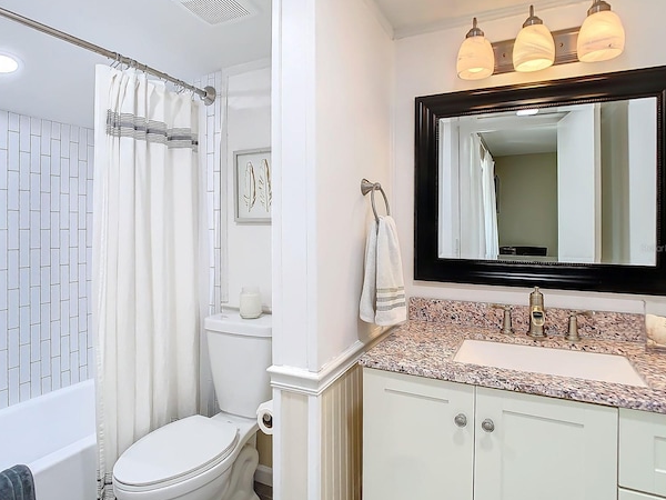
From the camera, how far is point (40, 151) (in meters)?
2.45

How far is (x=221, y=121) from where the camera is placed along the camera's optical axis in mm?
2179

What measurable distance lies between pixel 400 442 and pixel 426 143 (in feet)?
3.97

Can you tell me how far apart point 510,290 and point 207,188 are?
1.62 meters

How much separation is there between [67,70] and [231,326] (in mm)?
1524

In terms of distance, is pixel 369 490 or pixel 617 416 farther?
pixel 369 490

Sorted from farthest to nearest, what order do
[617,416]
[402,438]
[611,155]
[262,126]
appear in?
[262,126] → [611,155] → [402,438] → [617,416]

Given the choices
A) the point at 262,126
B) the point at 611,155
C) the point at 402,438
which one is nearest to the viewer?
the point at 402,438

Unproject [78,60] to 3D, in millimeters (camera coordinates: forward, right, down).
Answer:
(1909, -1234, -917)

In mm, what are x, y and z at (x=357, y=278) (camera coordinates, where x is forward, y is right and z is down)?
(1534, 95, 108)

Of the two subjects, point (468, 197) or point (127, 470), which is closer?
point (127, 470)

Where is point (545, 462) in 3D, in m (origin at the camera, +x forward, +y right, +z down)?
(1.09, 0.58, 0.58)

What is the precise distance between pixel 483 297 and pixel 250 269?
1.15m

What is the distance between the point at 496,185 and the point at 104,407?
188 cm

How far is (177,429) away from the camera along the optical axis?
170 centimetres

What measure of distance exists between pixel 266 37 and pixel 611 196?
1.60m

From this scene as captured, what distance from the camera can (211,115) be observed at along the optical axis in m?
2.21

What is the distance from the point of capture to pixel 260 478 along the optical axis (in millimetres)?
2045

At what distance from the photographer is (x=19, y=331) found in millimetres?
2370

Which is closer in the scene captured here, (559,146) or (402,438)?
(402,438)

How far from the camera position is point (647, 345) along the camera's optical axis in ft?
4.46

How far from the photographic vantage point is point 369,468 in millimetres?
1321

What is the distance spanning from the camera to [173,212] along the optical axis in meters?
1.94
